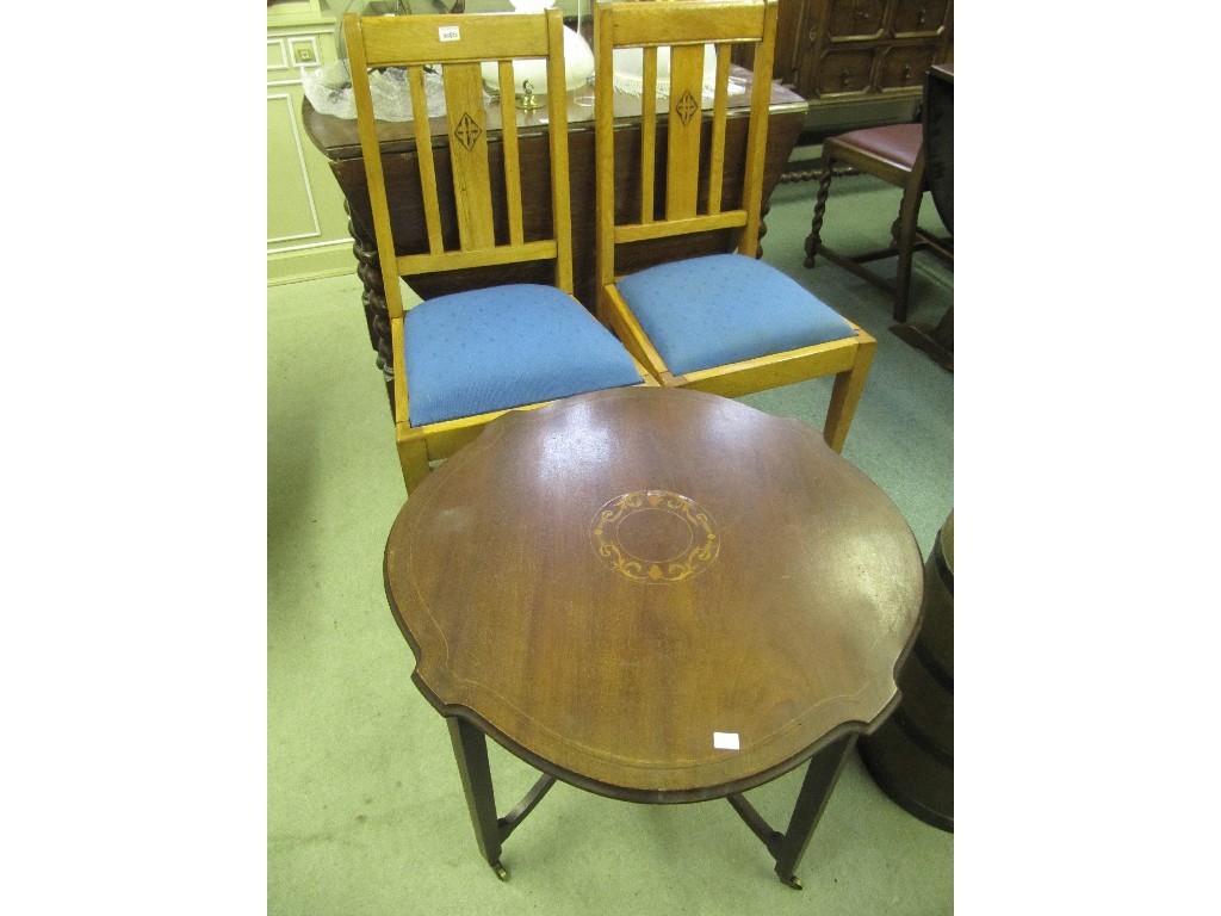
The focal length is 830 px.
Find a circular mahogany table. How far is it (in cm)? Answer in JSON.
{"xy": [656, 604], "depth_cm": 100.7}
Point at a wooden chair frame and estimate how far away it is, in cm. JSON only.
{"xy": [468, 173], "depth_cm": 162.8}
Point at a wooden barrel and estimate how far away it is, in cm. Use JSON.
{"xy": [923, 706], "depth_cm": 125.8}
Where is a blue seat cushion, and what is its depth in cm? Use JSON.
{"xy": [506, 352], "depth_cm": 149.3}
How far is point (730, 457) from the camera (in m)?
1.216
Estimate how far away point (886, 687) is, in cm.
93.8
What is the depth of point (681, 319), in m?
1.644
